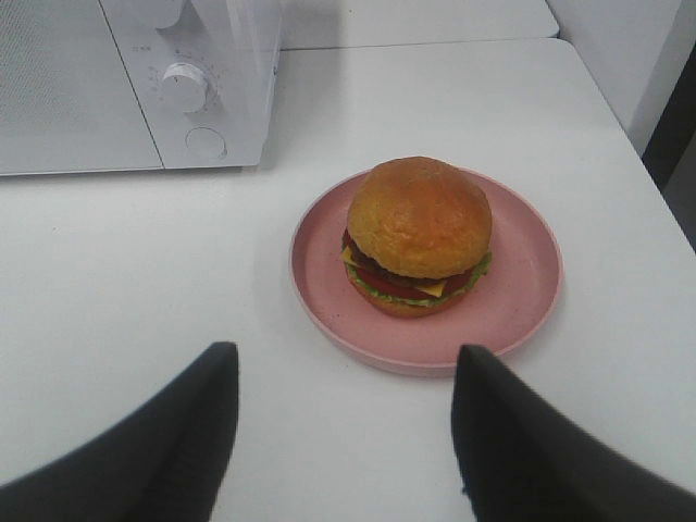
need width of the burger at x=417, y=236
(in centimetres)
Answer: 11 centimetres.
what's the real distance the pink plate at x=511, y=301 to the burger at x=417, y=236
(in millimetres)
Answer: 110 millimetres.
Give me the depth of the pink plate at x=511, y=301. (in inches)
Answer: 16 inches.
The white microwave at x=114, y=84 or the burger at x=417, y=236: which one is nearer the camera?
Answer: The burger.
